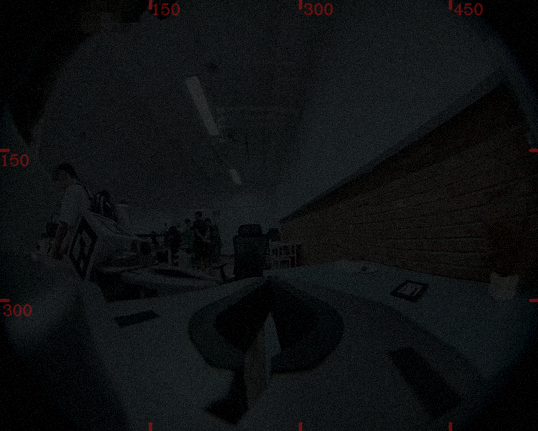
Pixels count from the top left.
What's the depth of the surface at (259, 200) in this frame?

5.22 meters or so.

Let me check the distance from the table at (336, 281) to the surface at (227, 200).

~5.09 meters

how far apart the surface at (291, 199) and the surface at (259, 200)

I'd say 2.65 meters.

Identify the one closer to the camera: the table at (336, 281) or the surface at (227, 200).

The table at (336, 281) sits closer.

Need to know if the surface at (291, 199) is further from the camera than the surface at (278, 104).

yes

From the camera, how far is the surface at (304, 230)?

I'd estimate 2.33 meters.

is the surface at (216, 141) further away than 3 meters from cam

no

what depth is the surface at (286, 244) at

Looks like 2.66 meters.

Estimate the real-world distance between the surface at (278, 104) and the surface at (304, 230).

Around 2.33 meters.

